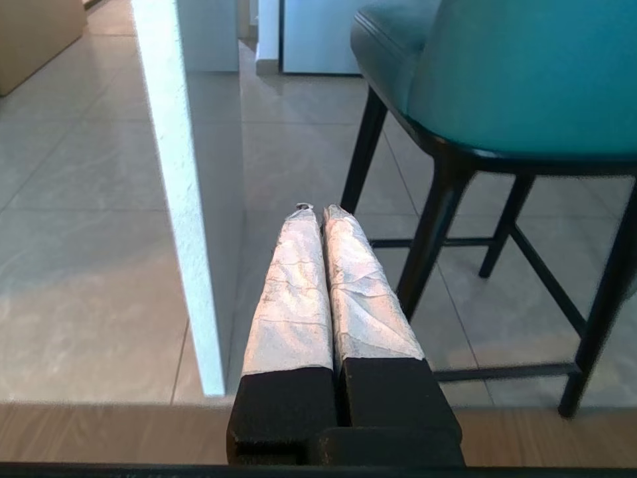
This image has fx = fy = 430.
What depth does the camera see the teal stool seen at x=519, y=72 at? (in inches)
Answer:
About 14.9 in.
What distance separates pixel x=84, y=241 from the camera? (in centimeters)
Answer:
About 110.6 cm.
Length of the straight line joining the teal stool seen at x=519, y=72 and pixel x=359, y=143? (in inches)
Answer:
About 17.0 in.
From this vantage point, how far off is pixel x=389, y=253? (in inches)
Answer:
About 45.8 in.
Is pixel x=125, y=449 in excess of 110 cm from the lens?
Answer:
No.
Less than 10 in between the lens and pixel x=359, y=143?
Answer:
No.
